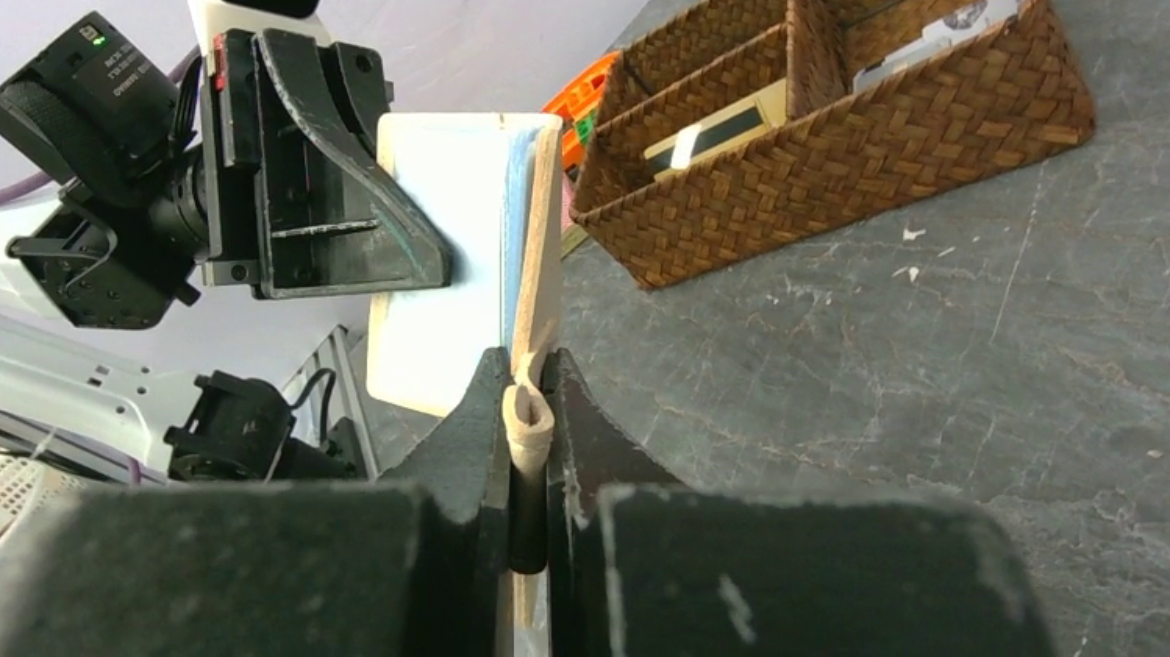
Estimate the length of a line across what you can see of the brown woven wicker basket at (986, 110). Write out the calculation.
Real size ≈ 26.7 cm
Edges: (586, 156), (1048, 0)
Size in pixels = √((1048 - 586)² + (156 - 0)²) = 488 px
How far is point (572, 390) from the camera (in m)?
0.115
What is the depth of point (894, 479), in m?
0.275
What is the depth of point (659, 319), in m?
0.436
